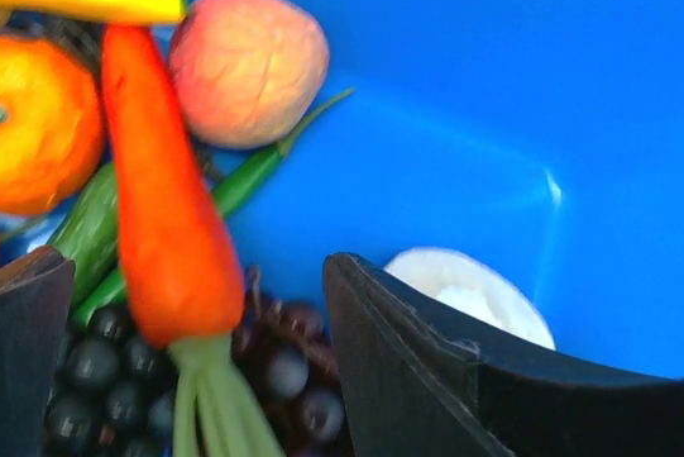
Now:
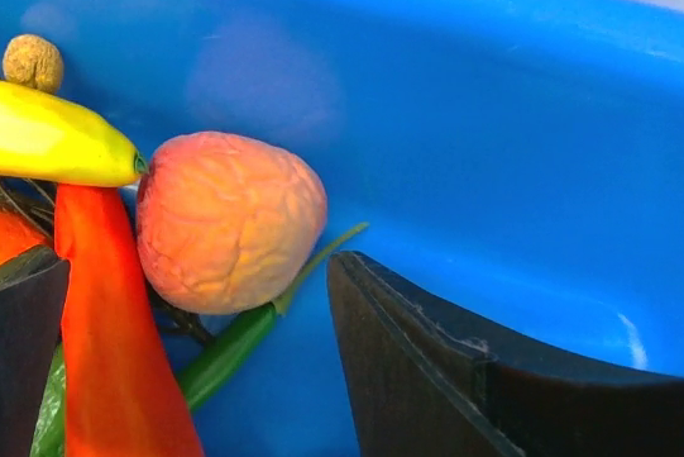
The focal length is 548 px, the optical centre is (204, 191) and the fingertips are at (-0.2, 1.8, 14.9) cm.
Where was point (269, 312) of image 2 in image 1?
[275, 152]
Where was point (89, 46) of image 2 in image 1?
out of view
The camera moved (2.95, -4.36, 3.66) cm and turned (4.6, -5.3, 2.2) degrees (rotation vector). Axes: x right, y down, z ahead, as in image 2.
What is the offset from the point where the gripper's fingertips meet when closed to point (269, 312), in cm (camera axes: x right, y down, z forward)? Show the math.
In image 1: (275, 152)
Lens distortion: small
Corrected for the turn = (275, 152) rotated by (-4.6, 5.3, -2.2) degrees = (326, 192)
Disparity in y = 192 − 312 = -120 px
Pixels from centre = 192 − 191 = 1 px
Depth = (focal length × move down − pixels from centre × move ahead) / disparity = (548 × (-4.36) − 1 × 3.66) / (-120) = (-2389.28 − 3.66) / (-120) = -2392.94 / (-120) = 19.9 cm
Right of the camera = (x − centre x) × depth / focal length = (269 − 204) × 19.9 / 548 = 2.4 cm
Down from the camera = (y − centre y) × depth / focal length = (312 − 191) × 19.9 / 548 = 4.4 cm
From the fingertips = (right, down, depth) − fingertips = (2.4, 4.4, 19.9) − (-0.2, 1.8, 14.9) = (2.6, 2.6, 5.0) cm
Between the fingers? no
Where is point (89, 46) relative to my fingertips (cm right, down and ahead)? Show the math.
In image 1: out of view, so can't triangulate
Estimated depth ≈ 17.4 cm
Right of the camera = (x − centre x) × depth / focal length = (89 − 204) × 17.4 / 548 = -3.7 cm
Down from the camera = (y − centre y) × depth / focal length = (46 − 191) × 17.4 / 548 = -4.6 cm
From the fingertips = (right, down, depth) − fingertips = (-3.7, -4.6, 17.4) − (-0.2, 1.8, 14.9) = (-3.5, -6.4, 2.5) cm
Between the fingers? no
